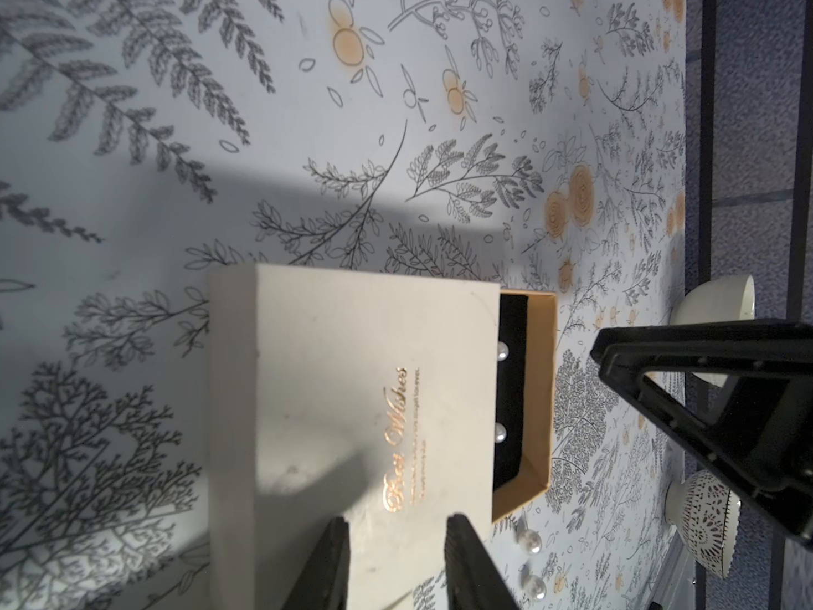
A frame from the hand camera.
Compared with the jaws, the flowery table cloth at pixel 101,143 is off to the left.
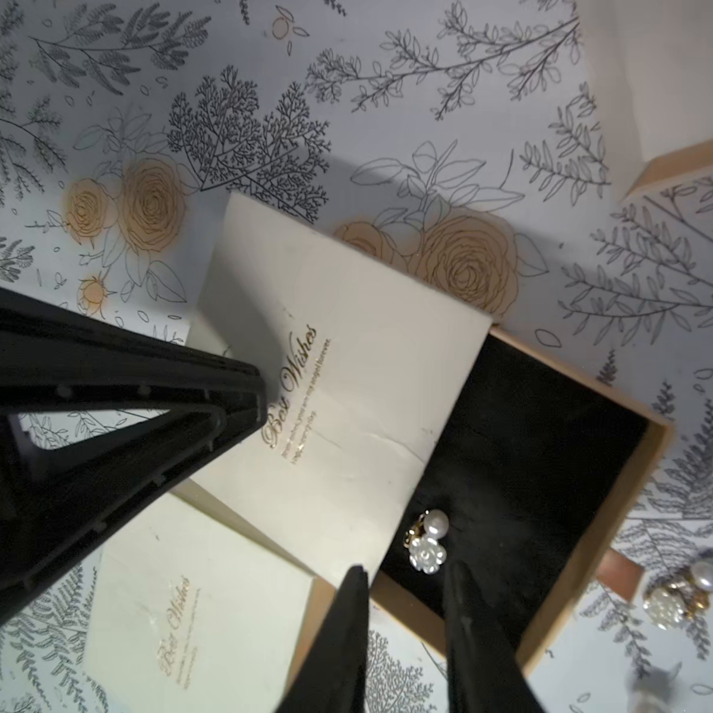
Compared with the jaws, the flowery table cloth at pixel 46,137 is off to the left.
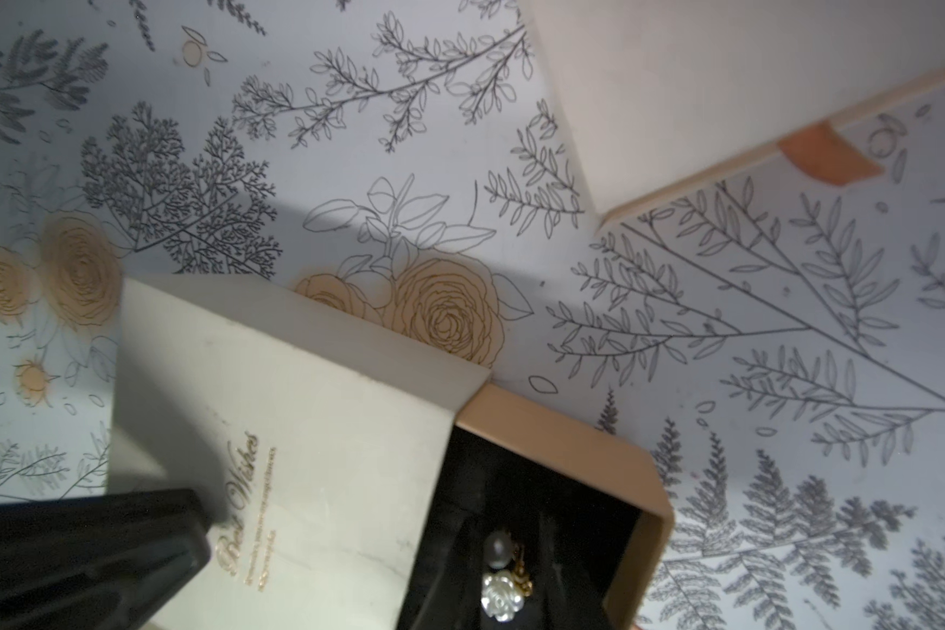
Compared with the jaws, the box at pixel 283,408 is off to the left.
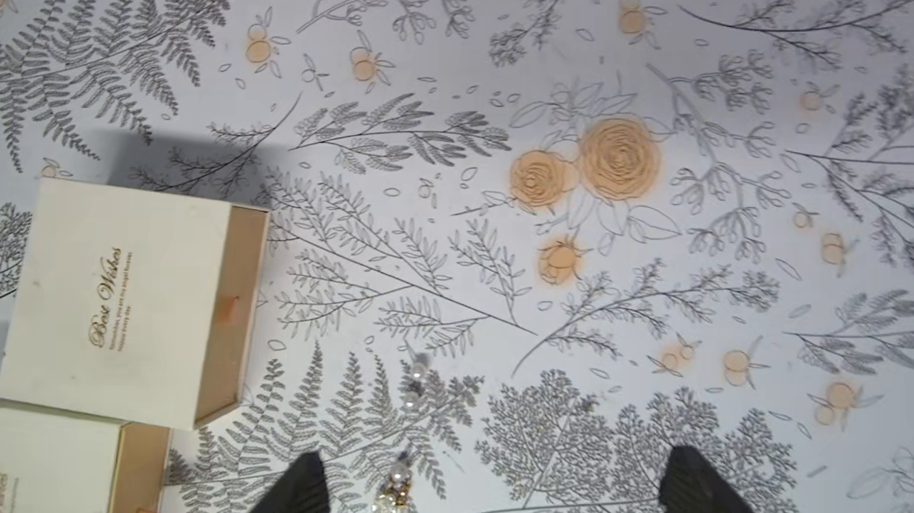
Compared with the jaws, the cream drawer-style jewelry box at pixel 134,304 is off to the left.
